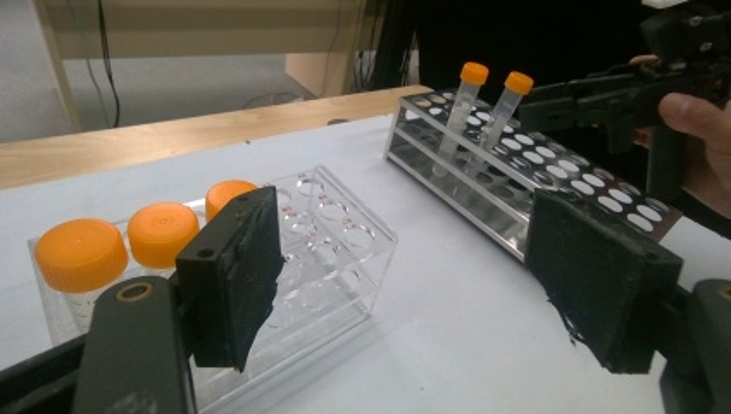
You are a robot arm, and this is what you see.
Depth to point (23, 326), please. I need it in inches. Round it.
8 in
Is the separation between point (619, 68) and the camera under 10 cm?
no
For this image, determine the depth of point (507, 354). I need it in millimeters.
252 mm
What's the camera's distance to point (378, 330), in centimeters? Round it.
25 cm
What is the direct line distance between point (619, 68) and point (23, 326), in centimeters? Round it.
45 cm
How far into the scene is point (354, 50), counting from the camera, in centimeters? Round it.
176 cm
